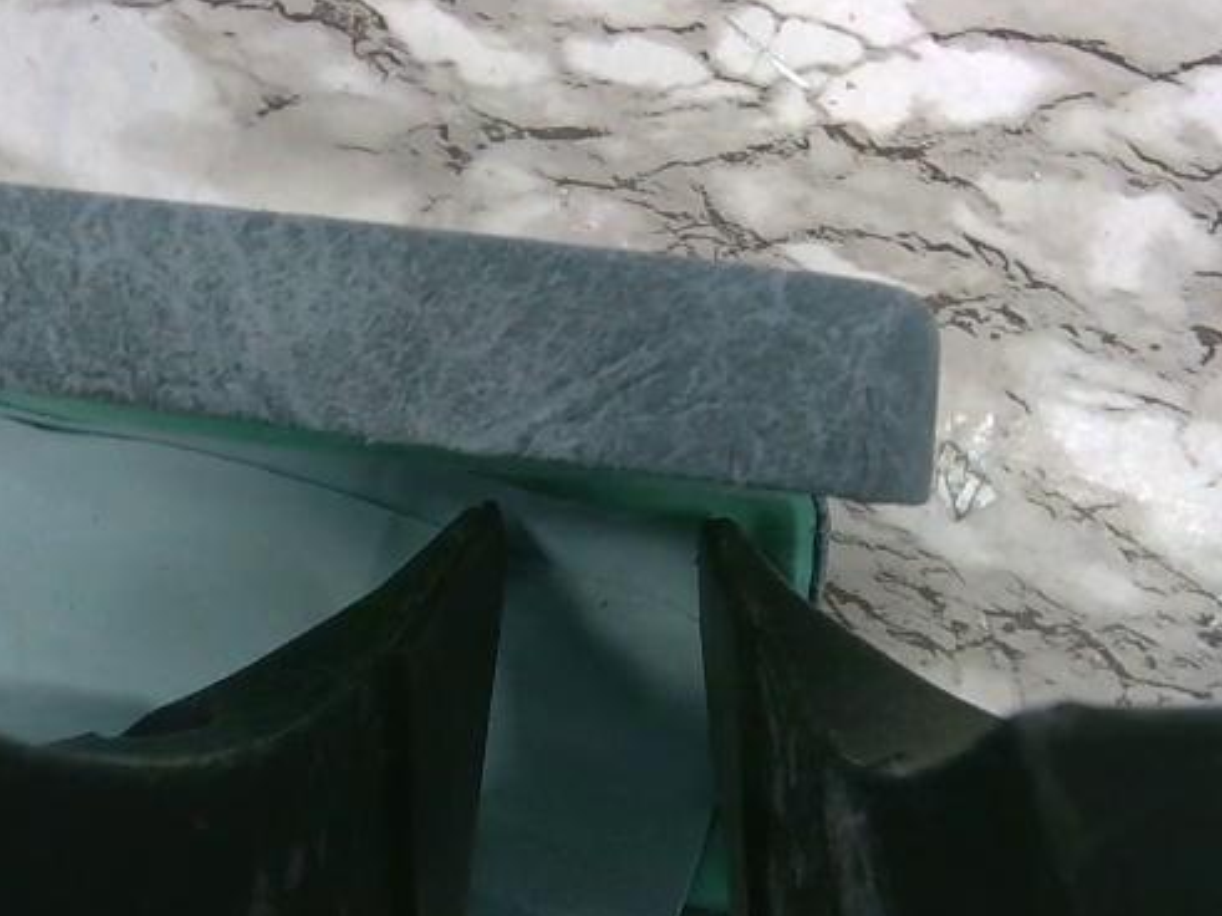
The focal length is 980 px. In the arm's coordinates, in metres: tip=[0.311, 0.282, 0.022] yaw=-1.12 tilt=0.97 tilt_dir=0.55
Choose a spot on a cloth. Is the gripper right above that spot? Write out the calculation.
Cloth: at (591, 785)
Spot straight below the gripper: (599, 545)
Gap right in the image: about -0.002 m
Gap up in the image: about -0.036 m
Image right, in the arm's axes = (cos(yaw), sin(yaw)) = (cos(-1.12), sin(-1.12)) = (0.436, -0.900)
Image up, in the arm's axes = (-sin(yaw), cos(yaw)) = (0.900, 0.436)
Move = gap right * image right + gap up * image up = -0.002 * (0.436, -0.900) + (-0.036) * (0.900, 0.436) = (-0.033, -0.014) m
New position = tip + move = (0.311, 0.282) + (-0.033, -0.014) = (0.278, 0.268) m
Length of the move = sqrt((-0.033)^2 + (-0.014)^2) = 0.036 m
Lined up (within 0.02 m)? 0.036 >= 0.02, so no
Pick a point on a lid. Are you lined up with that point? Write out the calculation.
Lid: at (379, 324)
Spot straight below the gripper: (599, 545)
Gap right in the image: about 0.000 m
Gap up in the image: about 0.020 m
Image right, in the arm's axes = (cos(yaw), sin(yaw)) = (cos(-1.12), sin(-1.12)) = (0.436, -0.900)
Image up, in the arm's axes = (-sin(yaw), cos(yaw)) = (0.900, 0.436)
Move = gap right * image right + gap up * image up = 0.000 * (0.436, -0.900) + 0.020 * (0.900, 0.436) = (0.018, 0.009) m
New position = tip + move = (0.311, 0.282) + (0.018, 0.009) = (0.329, 0.291) m
Length of the move = sqrt(0.018^2 + 0.009^2) = 0.02012 m
Lined up (within 0.02 m)? 0.02012 >= 0.02, so no
